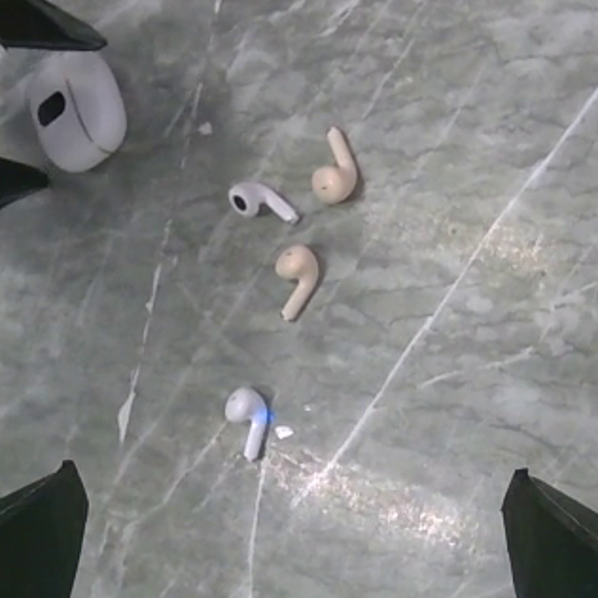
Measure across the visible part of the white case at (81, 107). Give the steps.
True span ≈ 4.6 cm
Endpoints: (33, 123), (121, 94)
Apparent span = √((121 − 33)² + (123 − 94)²) = 93 px
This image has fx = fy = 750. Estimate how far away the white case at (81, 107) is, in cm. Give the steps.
Depth = focal length × true span / apparent span = 750 × 4.6 / 93 = 37.1 cm
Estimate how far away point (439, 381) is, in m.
0.29
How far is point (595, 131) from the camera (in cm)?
26.5
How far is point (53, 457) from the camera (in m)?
0.38
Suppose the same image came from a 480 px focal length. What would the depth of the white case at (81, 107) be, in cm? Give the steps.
Depth = focal length × true span / apparent span = 480 × 4.6 / 93 = 23.7 cm
